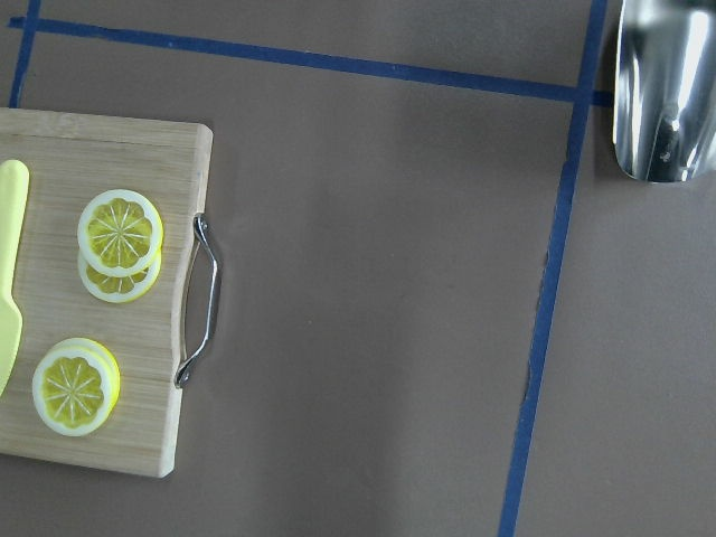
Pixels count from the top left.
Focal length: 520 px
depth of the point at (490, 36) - 0.35 metres
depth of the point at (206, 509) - 0.36 metres
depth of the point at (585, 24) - 0.34 metres
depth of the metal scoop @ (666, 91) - 0.32 metres
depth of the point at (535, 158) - 0.34 metres
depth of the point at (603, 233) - 0.34 metres
